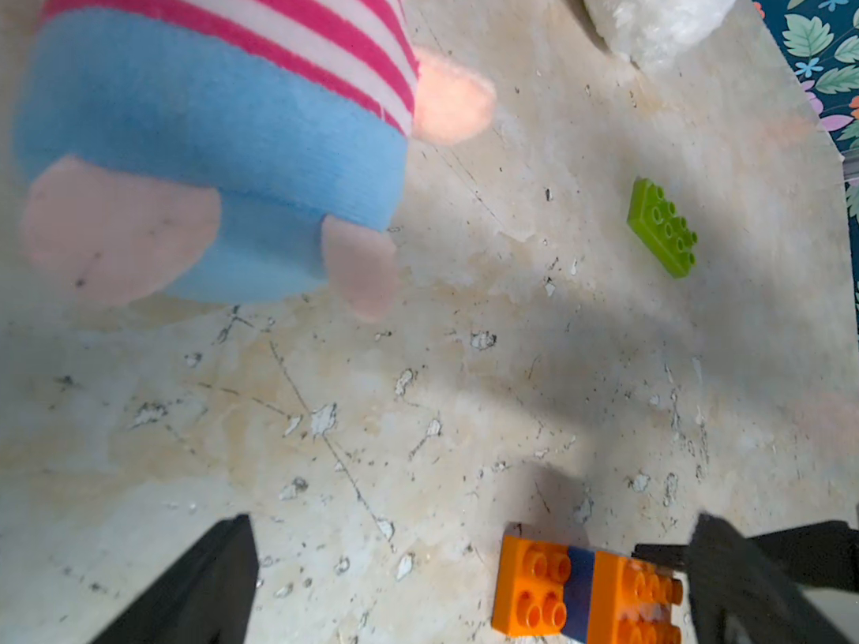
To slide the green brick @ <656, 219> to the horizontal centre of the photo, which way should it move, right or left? left
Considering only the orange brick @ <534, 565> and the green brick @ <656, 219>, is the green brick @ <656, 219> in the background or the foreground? the background
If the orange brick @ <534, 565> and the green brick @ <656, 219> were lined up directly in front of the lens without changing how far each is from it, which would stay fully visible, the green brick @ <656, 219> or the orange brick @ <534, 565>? the orange brick
